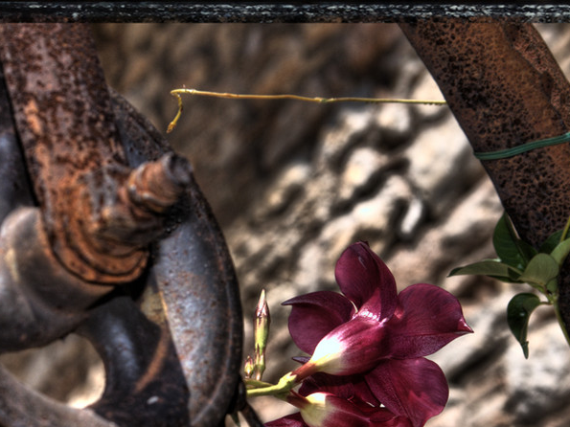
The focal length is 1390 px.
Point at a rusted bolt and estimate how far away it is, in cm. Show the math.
Location: (129, 209)
Endpoints: (84, 257), (180, 157)
Span in pixels = √((180 − 84)² + (257 − 157)²) = 139 px
Physical span ≈ 5.4 cm
Distance from the camera = focal length × physical span / span in pixels = 1390 × 5.4 / 139 = 54.0 cm
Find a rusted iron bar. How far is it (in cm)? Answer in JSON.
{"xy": [533, 180], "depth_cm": 67.8}
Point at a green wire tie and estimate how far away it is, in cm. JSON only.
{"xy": [540, 141], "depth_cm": 66.9}
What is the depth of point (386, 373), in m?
0.671
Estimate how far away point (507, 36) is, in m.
0.668
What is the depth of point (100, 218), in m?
0.546
